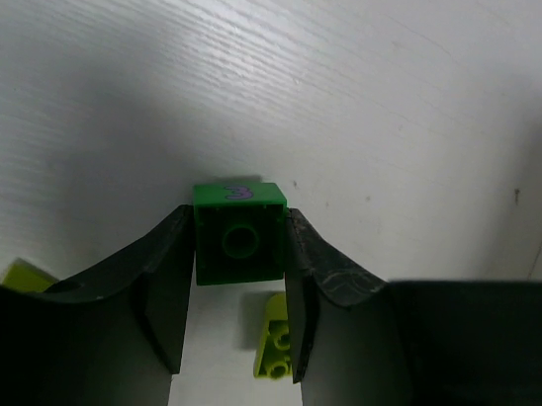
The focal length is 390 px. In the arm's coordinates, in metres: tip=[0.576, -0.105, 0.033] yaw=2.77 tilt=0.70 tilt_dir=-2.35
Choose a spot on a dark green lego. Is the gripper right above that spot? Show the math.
Dark green lego: pixel (239, 215)
Spot straight below the gripper: (239, 216)
Gap right in the image ≈ -0.003 m
Gap up in the image ≈ 0.005 m
Image right, in the arm's axes = (cos(yaw), sin(yaw)) = (cos(2.77), sin(2.77)) = (-0.932, 0.363)
Image up, in the arm's axes = (-sin(yaw), cos(yaw)) = (-0.363, -0.932)
Move = gap right * image right + gap up * image up = -0.003 * (-0.932, 0.363) + 0.005 * (-0.363, -0.932) = (0.001, -0.006) m
Goal = tip + move = (0.576, -0.105) + (0.001, -0.006) = (0.577, -0.111) m
Length of the move = sqrt(0.001^2 + (-0.006)^2) = 0.006 m
Lined up (within 0.02 m)? 0.006 < 0.02, so yes
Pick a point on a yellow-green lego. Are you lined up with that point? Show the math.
Yellow-green lego: pixel (273, 364)
Spot straight below the gripper: (239, 216)
Gap right in the image ≈ 0.011 m
Gap up in the image ≈ -0.065 m
Image right, in the arm's axes = (cos(yaw), sin(yaw)) = (cos(2.77), sin(2.77)) = (-0.932, 0.363)
Image up, in the arm's axes = (-sin(yaw), cos(yaw)) = (-0.363, -0.932)
Move = gap right * image right + gap up * image up = 0.011 * (-0.932, 0.363) + (-0.065) * (-0.363, -0.932) = (0.013, 0.065) m
Goal = tip + move = (0.576, -0.105) + (0.013, 0.065) = (0.589, -0.040) m
Length of the move = sqrt(0.013^2 + 0.065^2) = 0.066 m
Lined up (within 0.02 m)? 0.066 >= 0.02, so no
